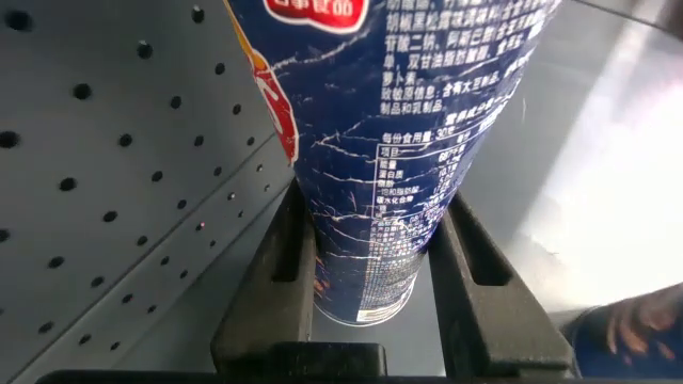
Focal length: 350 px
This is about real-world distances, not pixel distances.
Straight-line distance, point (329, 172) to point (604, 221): 25.3 cm.
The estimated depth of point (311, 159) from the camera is 7.0 cm.
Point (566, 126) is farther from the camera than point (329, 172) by 21.7 cm.
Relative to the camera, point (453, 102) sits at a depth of 5.5 cm.
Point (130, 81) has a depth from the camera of 12.5 cm.
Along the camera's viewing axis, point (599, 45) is 34.5 cm out.
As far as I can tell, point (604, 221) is 24.1 cm from the camera.
